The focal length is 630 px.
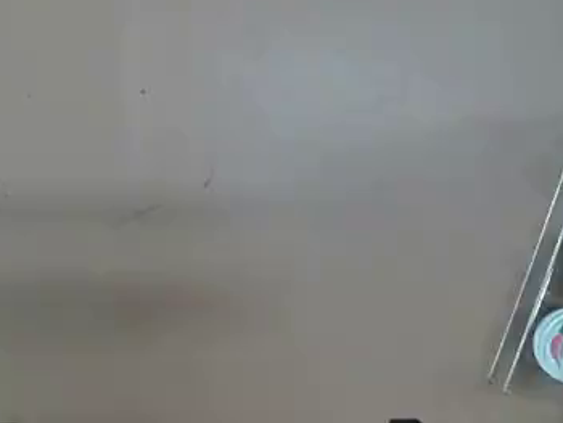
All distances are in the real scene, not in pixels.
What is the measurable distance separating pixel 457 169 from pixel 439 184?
21 mm

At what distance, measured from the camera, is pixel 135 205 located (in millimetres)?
569

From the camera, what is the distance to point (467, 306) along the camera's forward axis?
1.975 feet

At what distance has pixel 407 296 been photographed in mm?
597

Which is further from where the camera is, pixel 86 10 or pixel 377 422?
pixel 377 422

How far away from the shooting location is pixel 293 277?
587mm

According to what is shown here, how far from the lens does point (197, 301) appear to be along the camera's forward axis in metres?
0.584

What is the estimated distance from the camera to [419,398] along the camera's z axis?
0.610m

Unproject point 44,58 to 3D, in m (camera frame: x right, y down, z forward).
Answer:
(-0.214, -0.138, 0.548)

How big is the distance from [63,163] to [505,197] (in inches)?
16.17

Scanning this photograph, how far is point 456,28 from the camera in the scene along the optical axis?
22.48 inches

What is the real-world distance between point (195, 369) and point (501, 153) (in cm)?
35.0

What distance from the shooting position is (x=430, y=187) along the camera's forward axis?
1.924ft

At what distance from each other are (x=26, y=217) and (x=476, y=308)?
431 mm

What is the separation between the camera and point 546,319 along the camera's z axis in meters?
0.574

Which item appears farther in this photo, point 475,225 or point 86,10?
point 475,225

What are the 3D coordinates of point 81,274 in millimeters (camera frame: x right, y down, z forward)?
(-188, 59, 573)

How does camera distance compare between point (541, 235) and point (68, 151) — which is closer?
point (68, 151)

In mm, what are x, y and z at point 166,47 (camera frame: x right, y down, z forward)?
(-104, -148, 555)

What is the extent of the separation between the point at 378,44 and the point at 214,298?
278mm

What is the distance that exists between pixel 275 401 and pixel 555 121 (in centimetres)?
37.1
